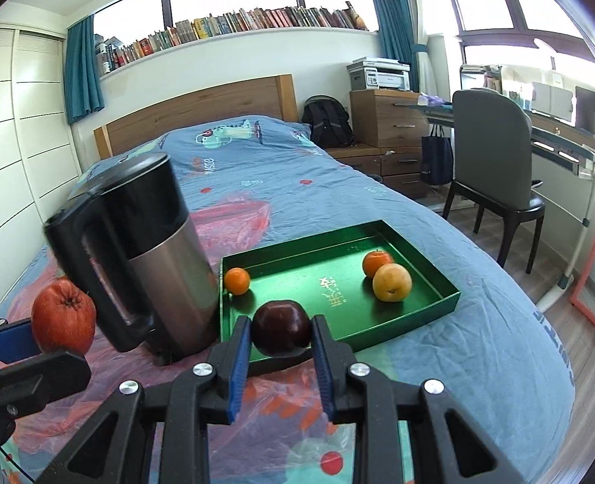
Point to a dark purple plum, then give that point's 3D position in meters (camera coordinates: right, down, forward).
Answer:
(282, 328), at (-0.006, 0.038, 0.105)

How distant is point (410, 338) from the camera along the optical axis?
0.257 meters

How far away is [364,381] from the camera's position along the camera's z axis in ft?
0.230

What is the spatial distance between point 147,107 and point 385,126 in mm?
1705

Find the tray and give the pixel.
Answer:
[417, 310]

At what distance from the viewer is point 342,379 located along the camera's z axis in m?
0.073

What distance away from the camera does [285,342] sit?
10.5 centimetres

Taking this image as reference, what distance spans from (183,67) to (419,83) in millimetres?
1812

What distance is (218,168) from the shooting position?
113.7cm

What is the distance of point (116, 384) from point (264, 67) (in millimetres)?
1961

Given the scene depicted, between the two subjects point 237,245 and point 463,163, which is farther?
point 463,163

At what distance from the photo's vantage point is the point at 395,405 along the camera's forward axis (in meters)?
0.063

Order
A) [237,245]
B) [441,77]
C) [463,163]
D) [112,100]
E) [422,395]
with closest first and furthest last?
1. [422,395]
2. [237,245]
3. [463,163]
4. [112,100]
5. [441,77]

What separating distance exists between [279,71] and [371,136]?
83.2 cm

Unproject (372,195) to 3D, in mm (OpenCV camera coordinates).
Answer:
(205, -128, 652)

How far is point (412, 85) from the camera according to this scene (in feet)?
5.088

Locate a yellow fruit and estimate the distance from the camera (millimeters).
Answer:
[392,281], 294 millimeters

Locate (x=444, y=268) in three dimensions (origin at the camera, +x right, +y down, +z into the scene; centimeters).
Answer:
(23.1, 3.8, 34.2)

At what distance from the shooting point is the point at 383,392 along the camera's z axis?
0.064 metres

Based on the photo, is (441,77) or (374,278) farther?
(441,77)
